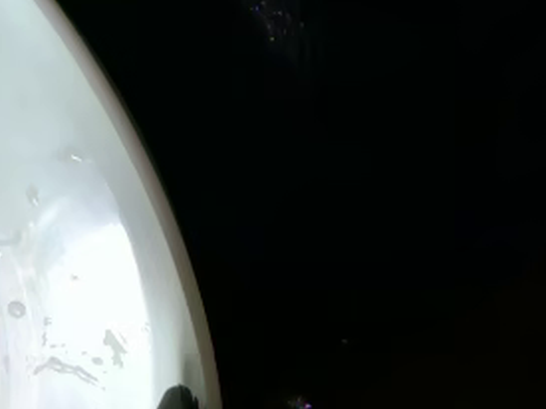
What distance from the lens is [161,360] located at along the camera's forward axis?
101 millimetres

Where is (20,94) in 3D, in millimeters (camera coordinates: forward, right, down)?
(91, -37, -16)

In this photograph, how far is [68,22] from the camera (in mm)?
85

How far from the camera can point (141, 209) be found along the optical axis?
0.304 ft

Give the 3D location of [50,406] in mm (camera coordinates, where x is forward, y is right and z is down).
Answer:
(108, -39, 35)

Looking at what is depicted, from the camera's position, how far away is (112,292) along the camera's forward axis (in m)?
0.10

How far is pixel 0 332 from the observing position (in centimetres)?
10.5

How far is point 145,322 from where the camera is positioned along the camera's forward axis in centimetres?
10.0

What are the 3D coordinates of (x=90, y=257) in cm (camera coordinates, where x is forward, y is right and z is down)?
(9.8, -2.9, 0.8)

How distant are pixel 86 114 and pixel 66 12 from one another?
1.4cm

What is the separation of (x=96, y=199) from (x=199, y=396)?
32mm

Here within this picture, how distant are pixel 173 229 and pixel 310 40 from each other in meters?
0.03

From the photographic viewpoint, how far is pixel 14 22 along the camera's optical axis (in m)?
0.09

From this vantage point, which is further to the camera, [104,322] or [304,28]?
[104,322]

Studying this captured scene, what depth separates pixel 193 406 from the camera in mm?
84

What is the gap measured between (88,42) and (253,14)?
2.3cm

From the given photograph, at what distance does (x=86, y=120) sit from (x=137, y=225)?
0.02m

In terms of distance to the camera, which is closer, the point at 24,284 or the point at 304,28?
the point at 304,28

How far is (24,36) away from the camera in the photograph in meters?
0.09

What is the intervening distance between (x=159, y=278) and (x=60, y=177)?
0.02m
